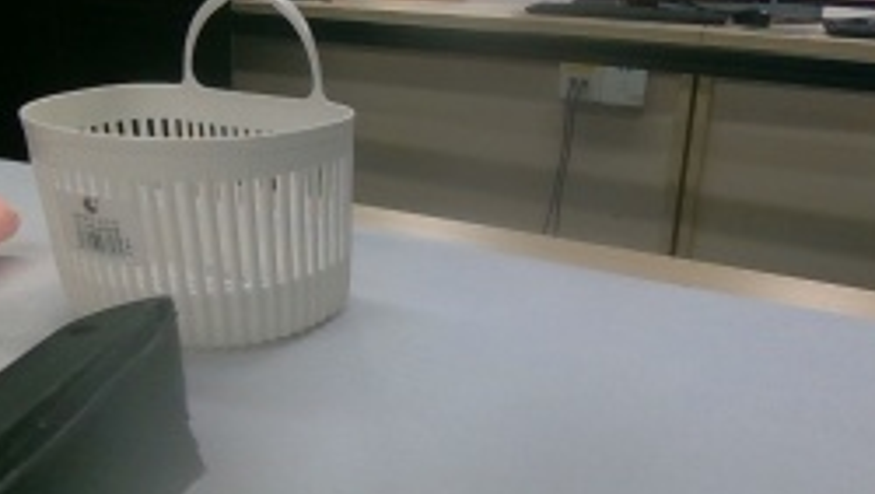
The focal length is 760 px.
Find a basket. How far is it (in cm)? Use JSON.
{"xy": [194, 173], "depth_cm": 31.0}
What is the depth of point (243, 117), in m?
0.411
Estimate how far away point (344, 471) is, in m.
0.272
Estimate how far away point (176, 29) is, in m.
1.371
